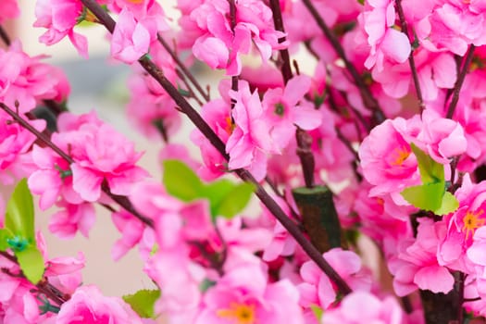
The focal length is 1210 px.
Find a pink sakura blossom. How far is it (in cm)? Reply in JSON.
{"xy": [220, 129], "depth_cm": 60.7}
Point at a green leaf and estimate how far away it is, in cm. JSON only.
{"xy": [20, 212], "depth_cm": 58.5}
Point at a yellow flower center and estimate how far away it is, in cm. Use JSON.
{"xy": [472, 222], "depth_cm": 60.2}
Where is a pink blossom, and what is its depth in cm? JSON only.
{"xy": [249, 134], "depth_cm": 58.3}
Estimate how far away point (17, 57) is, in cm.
65.5
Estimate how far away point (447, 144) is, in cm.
57.8
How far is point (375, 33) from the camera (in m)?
0.596
